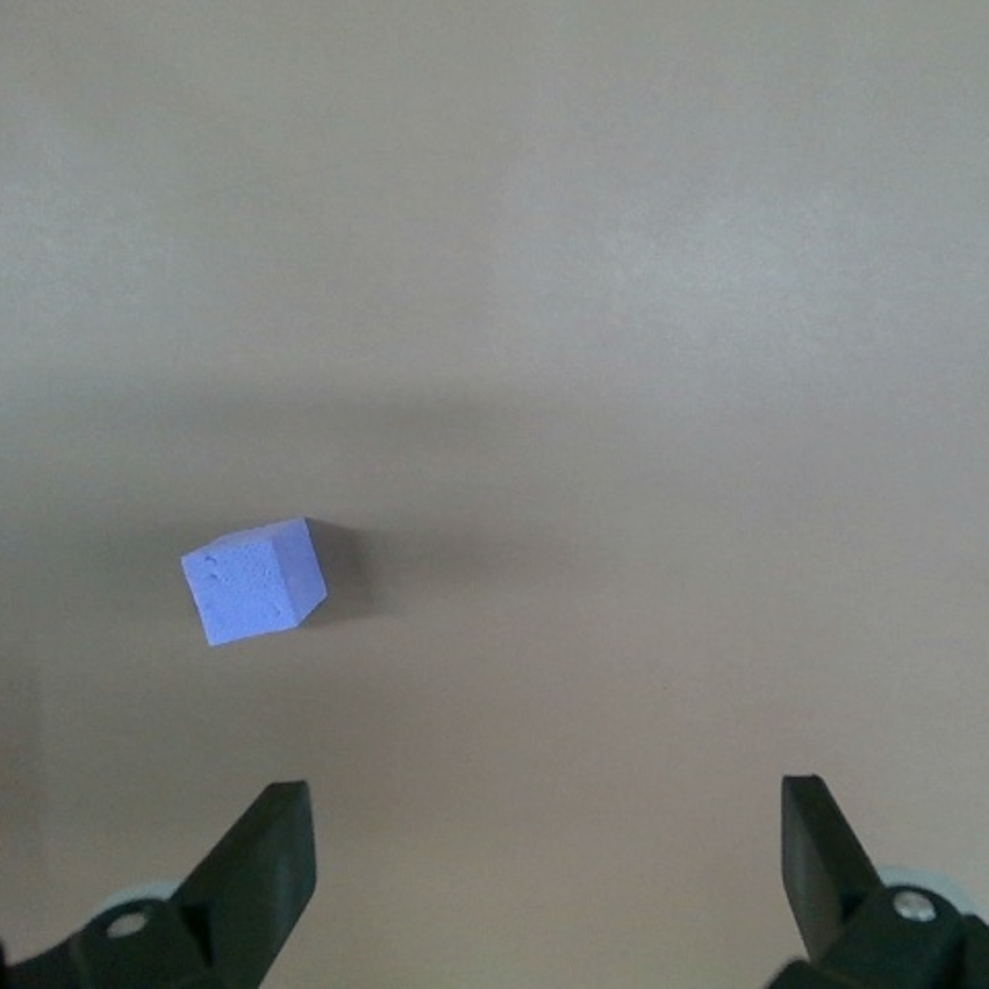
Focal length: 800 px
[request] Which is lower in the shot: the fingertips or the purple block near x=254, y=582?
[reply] the fingertips
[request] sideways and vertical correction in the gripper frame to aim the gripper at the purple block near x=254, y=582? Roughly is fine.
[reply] 20 cm left, 3 cm down
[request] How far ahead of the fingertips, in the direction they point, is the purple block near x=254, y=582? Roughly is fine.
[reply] 33 cm
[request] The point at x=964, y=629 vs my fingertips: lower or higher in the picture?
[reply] higher
